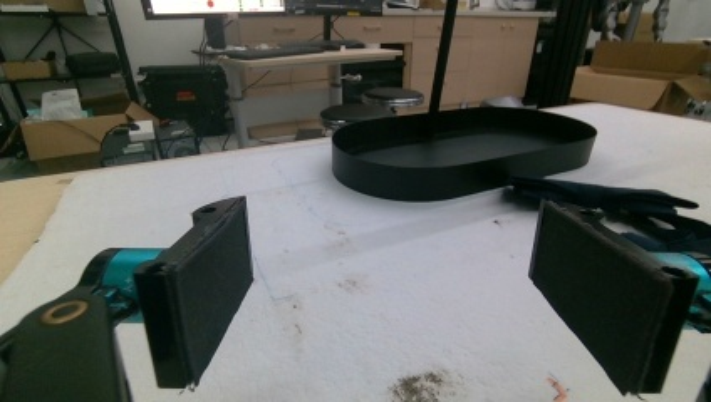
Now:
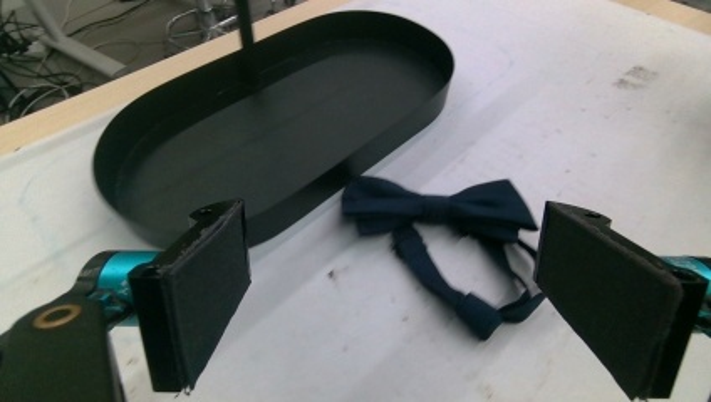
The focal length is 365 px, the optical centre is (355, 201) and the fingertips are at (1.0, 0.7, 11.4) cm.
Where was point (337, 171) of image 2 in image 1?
[494, 173]
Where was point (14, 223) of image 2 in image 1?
[267, 171]
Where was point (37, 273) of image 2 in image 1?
[280, 190]
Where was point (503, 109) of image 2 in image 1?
[646, 170]
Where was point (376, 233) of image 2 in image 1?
[535, 209]
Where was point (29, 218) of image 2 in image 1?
[276, 170]
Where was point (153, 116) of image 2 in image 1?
[361, 138]
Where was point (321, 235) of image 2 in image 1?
[486, 203]
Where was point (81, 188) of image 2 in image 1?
[310, 163]
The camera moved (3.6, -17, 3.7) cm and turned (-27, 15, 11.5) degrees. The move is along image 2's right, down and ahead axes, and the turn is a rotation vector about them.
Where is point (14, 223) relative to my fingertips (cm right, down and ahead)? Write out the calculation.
Same point in image 1: (267, 171)
Lens distortion: small
Without the rotation = (267, 171) rotated by (27, -15, -11.5) degrees = (103, -3)
Disparity in y = -3 - 223 = -226 px
Pixels from centre = -3 - 201 = -204 px
Depth = (focal length × move down - pixels from centre × move ahead) / disparity = (365 × (-17) - (-204) × 3.7) / (-226) = (-6205 - (-754.8)) / (-226) = -5450.2 / (-226) = 24.1 cm
Right of the camera ≈ -22.8 cm
Down from the camera ≈ 1.5 cm
From the fingertips = (right, down, depth) - fingertips = (-22.8, 1.5, 24.1) - (1.0, 0.7, 11.4) = (-23.8, 0.8, 12.7) cm
Is that point where the fingertips would close? no
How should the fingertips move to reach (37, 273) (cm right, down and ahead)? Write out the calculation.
Same point in image 1: (280, 190)
Lens distortion: small
Without the rotation = (280, 190) rotated by (27, -15, -11.5) degrees = (131, 21)
Disparity in y = 21 - 273 = -252 px
Pixels from centre = 21 - 201 = -180 px
Depth = (focal length × move down - pixels from centre × move ahead) / disparity = (365 × (-17) - (-180) × 3.7) / (-252) = (-6205 - (-666)) / (-252) = -5539 / (-252) = 22.0 cm
Right of the camera ≈ -19.4 cm
Down from the camera ≈ 4.4 cm
From the fingertips = (right, down, depth) - fingertips = (-19.4, 4.4, 22.0) - (1.0, 0.7, 11.4) = (-20.4, 3.7, 10.6) cm
Is that point where the fingertips would close? no
